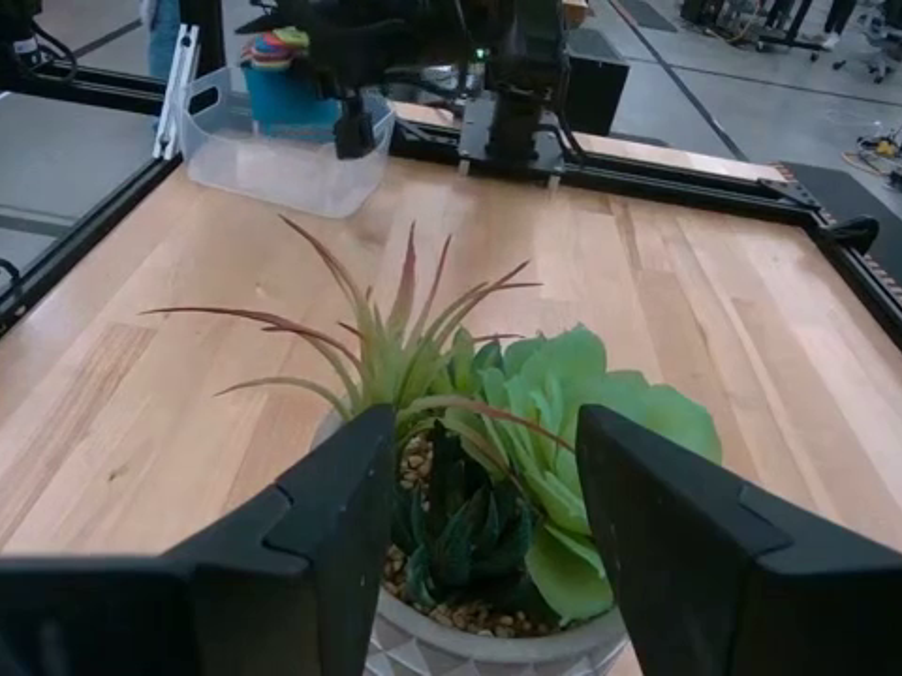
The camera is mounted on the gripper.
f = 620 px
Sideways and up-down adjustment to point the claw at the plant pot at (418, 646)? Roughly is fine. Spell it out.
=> Two centimetres to the left and nine centimetres down
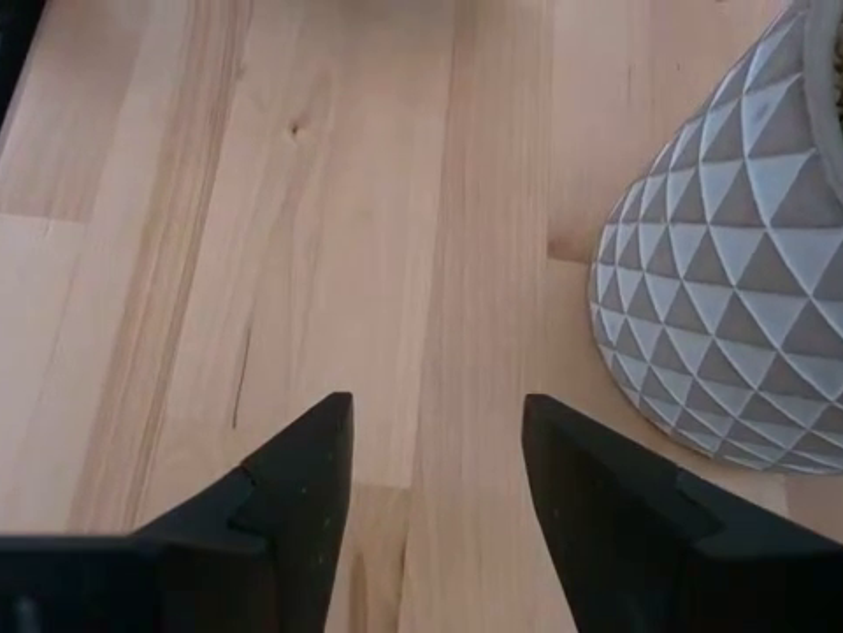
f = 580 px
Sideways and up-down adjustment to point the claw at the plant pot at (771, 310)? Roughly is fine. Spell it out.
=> Eight centimetres to the right and one centimetre up
